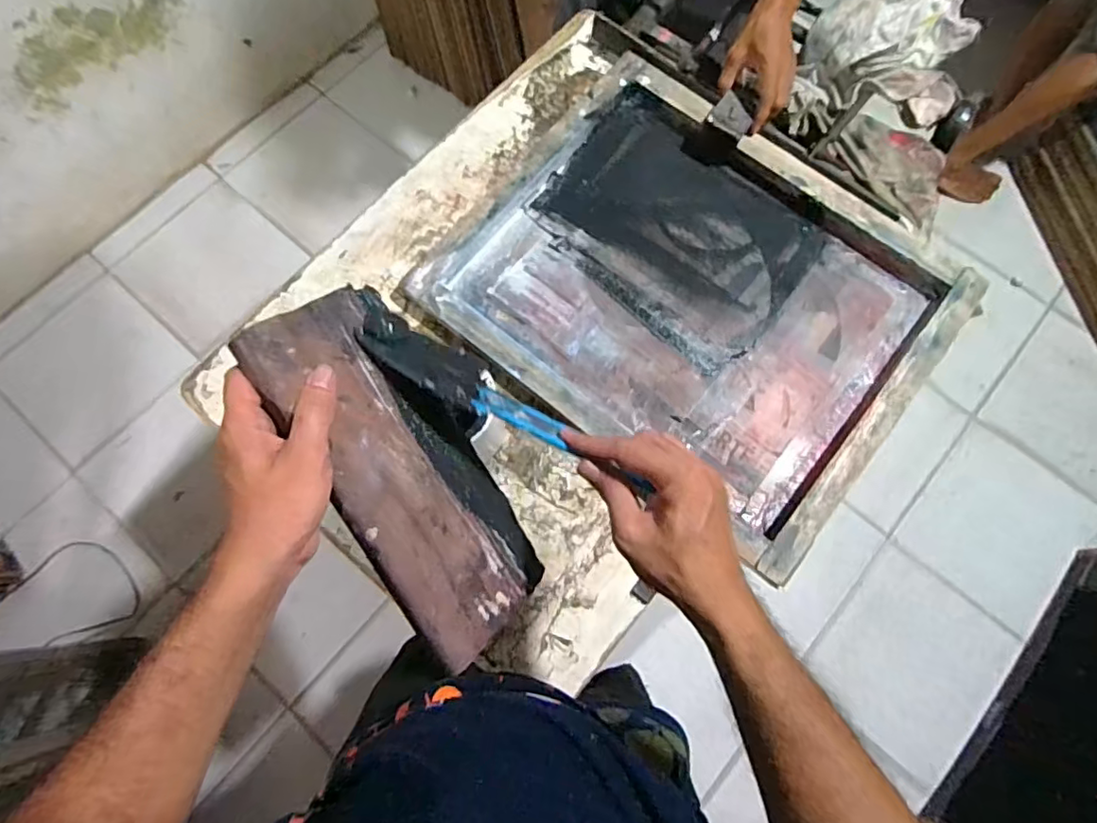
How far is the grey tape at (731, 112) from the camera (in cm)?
77.6
